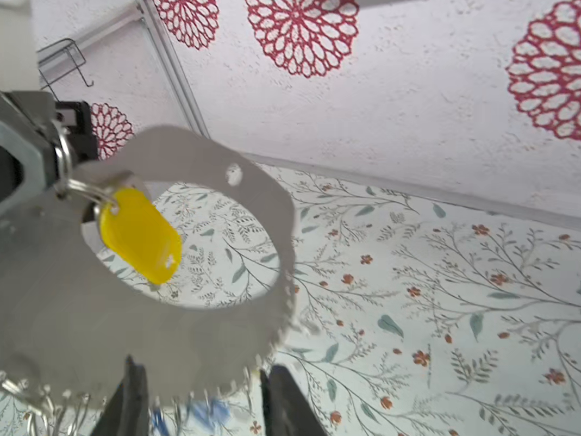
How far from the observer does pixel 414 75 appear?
1.817 feet

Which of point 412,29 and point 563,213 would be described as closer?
point 412,29

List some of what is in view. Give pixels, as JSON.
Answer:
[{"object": "keyring", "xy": [64, 155]}]

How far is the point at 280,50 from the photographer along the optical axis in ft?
2.123

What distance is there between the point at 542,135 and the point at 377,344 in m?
0.317

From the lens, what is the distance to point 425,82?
552 millimetres

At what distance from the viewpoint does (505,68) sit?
491 millimetres

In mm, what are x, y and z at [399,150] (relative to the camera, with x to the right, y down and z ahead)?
(172, -108, 651)

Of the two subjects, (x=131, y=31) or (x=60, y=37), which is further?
(x=131, y=31)

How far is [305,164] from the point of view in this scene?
2.550ft

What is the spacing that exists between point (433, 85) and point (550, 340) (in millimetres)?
309

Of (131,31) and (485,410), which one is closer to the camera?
(485,410)

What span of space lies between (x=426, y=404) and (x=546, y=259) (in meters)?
0.221

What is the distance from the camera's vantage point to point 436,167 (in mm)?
633

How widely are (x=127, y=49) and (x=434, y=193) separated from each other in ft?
2.202

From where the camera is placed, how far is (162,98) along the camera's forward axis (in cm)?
84.3

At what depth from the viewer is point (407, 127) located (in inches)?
24.23

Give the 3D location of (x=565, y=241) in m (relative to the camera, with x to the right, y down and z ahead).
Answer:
(0.310, 0.020, 0.515)
